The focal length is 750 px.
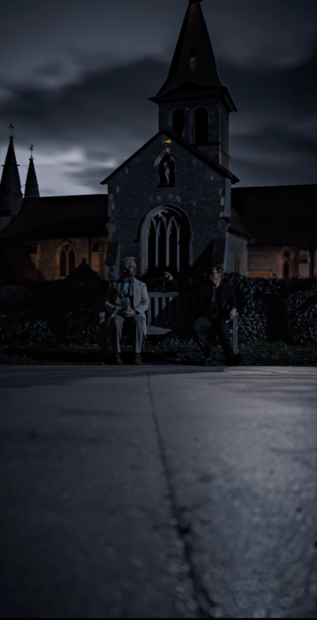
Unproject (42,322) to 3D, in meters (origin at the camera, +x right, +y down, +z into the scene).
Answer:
(-2.47, 0.26, 15.99)

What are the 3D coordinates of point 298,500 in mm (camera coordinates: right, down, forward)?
(668, 911, 3605)

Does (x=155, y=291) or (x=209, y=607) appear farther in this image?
(x=155, y=291)

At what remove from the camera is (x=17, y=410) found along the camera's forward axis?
544cm

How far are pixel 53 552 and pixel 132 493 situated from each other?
712 mm

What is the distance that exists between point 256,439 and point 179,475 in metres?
0.90

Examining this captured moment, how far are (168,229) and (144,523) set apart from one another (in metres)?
33.0

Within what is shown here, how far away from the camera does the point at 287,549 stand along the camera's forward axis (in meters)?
3.08

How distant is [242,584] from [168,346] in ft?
39.0

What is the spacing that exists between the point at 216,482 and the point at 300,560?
835 mm

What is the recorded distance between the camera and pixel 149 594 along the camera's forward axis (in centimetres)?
259

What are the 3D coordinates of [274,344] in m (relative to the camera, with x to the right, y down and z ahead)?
(2.24, 0.66, 14.58)

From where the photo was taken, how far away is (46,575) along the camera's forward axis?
2705 mm

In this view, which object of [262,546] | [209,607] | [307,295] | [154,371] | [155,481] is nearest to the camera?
[209,607]

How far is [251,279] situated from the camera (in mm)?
15195

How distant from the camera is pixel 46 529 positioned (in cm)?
312

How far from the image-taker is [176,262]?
35875 millimetres

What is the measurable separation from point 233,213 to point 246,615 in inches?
1685

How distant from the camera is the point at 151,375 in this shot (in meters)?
8.04

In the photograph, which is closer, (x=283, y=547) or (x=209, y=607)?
(x=209, y=607)

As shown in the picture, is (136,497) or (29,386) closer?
(136,497)

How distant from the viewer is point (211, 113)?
135 feet

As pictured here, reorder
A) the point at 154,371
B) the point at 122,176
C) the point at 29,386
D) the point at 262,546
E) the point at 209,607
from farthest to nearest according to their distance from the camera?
1. the point at 122,176
2. the point at 154,371
3. the point at 29,386
4. the point at 262,546
5. the point at 209,607
